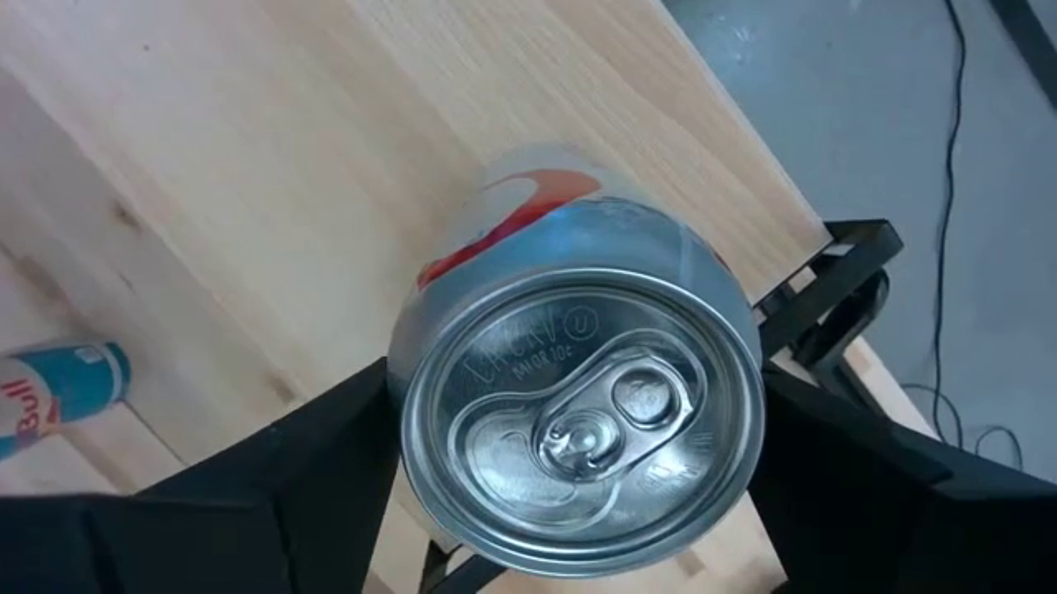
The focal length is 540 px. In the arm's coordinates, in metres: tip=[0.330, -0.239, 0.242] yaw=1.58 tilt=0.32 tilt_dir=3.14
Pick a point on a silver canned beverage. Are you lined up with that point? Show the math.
Silver canned beverage: at (578, 419)
Spot straight below the gripper: (577, 385)
Error right in the picture ≈ -0.003 m
Error up in the picture ≈ 0.000 m
Picture right, in the arm's axes = (cos(yaw), sin(yaw)) = (cos(1.58), sin(1.58)) = (-0.009, 1.000)
Picture up, in the arm's axes = (-sin(yaw), cos(yaw)) = (-1.000, -0.009)
Move = error right · picture right + error up · picture up = -0.003 · (-0.009, 1.000) + 0.000 · (-1.000, -0.009) = (0.000, -0.003) m
Target = tip + move = (0.330, -0.239) + (0.000, -0.003) = (0.330, -0.242) m
Length of the move = √(0.000² + (-0.003)²) = 0.003 m
Lined up (within 0.02 m)? 0.003 < 0.02, so yes
